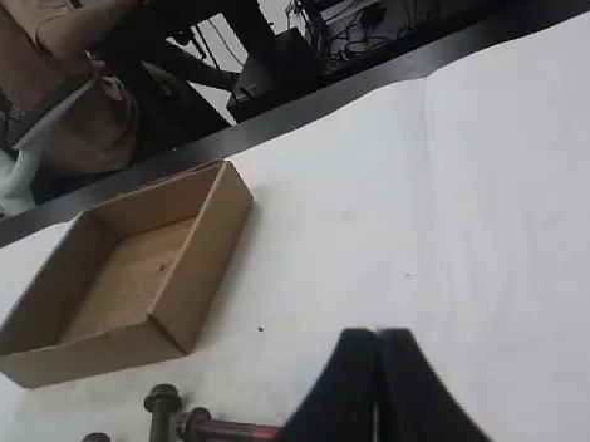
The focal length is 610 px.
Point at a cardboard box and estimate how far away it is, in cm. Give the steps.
Location: (121, 294)
Endpoints: (67, 379), (216, 163)
Span in the image = √((216 − 67)² + (379 − 163)²) = 262 px
True span ≈ 18.2 cm
Distance = focal length × true span / span in the image = 610 × 18.2 / 262 = 42.4 cm
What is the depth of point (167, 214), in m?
0.526
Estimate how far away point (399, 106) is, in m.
0.506
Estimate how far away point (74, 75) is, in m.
1.512
